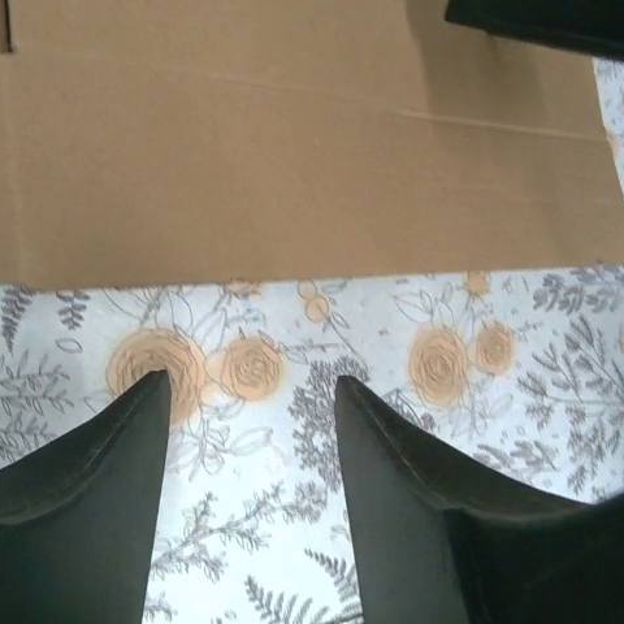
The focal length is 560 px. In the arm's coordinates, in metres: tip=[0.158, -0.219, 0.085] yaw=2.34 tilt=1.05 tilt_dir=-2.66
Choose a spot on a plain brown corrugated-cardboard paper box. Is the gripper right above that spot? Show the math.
Plain brown corrugated-cardboard paper box: pixel (194, 142)
Where the gripper would land: (165, 384)
Error right in the picture ≈ -0.014 m, ignoring height (the point only appears right of the landing spot because of the viewpoint)
Error up in the picture ≈ 0.072 m
Picture right, in the arm's axes = (cos(yaw), sin(yaw)) = (cos(2.34), sin(2.34)) = (-0.696, 0.718)
Picture up, in the arm's axes = (-sin(yaw), cos(yaw)) = (-0.718, -0.696)
Move = error right · picture right + error up · picture up = -0.014 · (-0.696, 0.718) + 0.072 · (-0.718, -0.696) = (-0.042, -0.060) m
Goal = tip + move = (0.158, -0.219) + (-0.042, -0.060) = (0.116, -0.279) m
Distance to move = √((-0.042)² + (-0.060)²) = 0.073 m
Lined up (within 0.02 m)? 0.073 ≥ 0.02, so no
